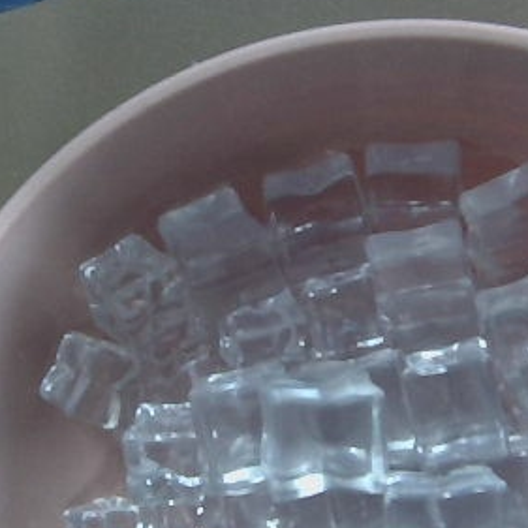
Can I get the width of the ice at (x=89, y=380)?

21 mm

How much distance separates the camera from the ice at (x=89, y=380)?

214 mm

